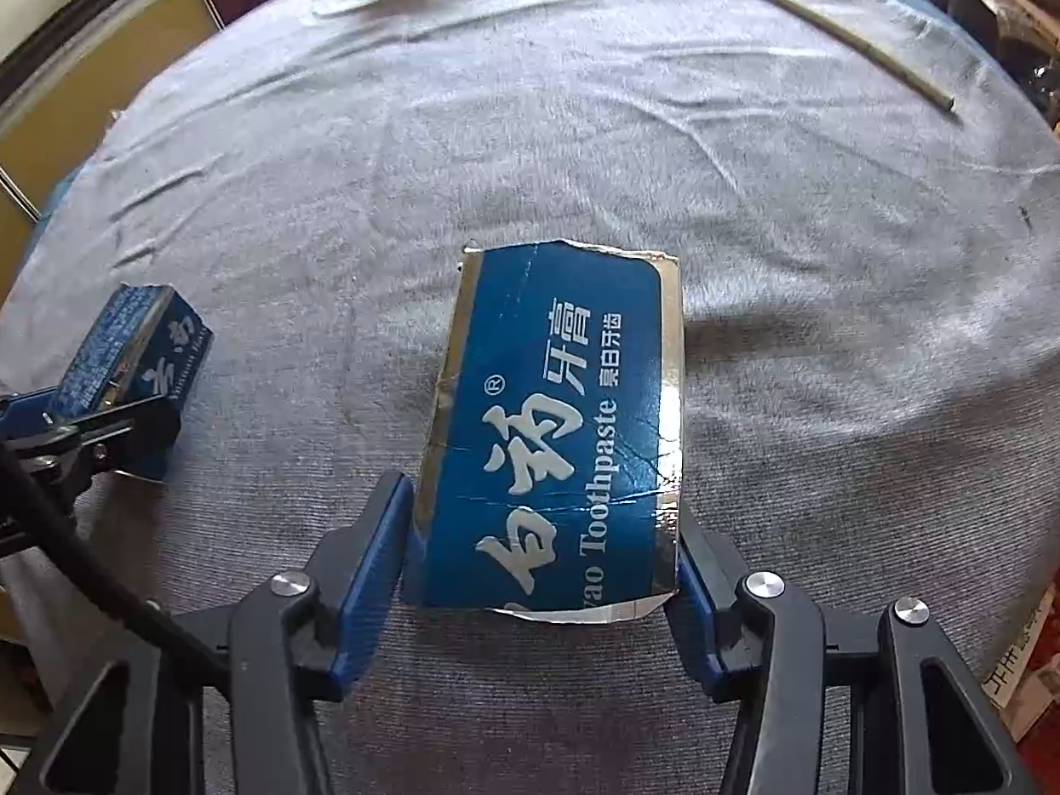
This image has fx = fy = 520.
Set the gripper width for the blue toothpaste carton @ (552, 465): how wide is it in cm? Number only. 5.2
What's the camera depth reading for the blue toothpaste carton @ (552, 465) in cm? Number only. 10.0
